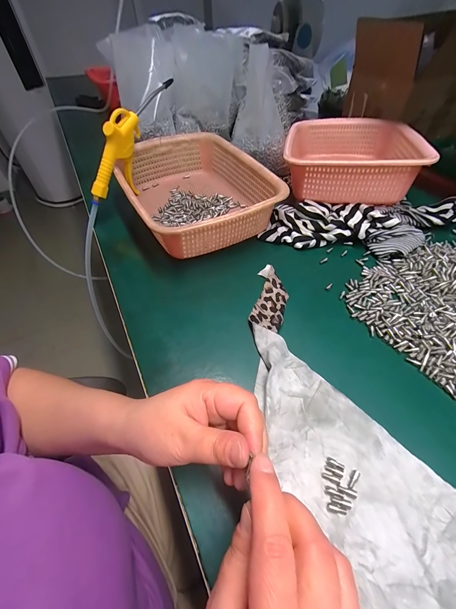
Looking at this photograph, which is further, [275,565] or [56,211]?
[56,211]

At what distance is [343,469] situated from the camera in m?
0.223

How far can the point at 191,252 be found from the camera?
385 millimetres

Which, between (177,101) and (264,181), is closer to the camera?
(264,181)

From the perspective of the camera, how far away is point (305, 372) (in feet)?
0.924

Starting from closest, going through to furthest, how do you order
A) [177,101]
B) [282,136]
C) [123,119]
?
1. [123,119]
2. [282,136]
3. [177,101]

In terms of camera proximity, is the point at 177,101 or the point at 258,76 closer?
the point at 258,76

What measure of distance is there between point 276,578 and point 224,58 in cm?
84.4

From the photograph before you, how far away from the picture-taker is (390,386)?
11.02 inches

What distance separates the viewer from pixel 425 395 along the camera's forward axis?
0.878 ft

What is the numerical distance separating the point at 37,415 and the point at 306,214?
434 millimetres

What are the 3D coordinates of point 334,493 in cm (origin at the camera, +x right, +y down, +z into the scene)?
(8.4, 14.9, 21.1)

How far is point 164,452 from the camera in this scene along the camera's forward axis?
187mm

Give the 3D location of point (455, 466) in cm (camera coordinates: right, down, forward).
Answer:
(20.2, 14.4, 23.7)

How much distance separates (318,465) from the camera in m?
0.226

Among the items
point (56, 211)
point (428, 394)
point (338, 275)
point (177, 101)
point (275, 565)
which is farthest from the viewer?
point (56, 211)

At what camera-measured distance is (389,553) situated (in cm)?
19.0

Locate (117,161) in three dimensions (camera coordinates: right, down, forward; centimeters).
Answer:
(-18.2, -23.5, 44.0)

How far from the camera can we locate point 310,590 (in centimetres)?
12.6

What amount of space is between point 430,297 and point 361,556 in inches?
11.47

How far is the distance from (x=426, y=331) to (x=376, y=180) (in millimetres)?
234

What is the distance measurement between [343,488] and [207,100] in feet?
2.600

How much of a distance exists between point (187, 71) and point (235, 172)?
269 millimetres
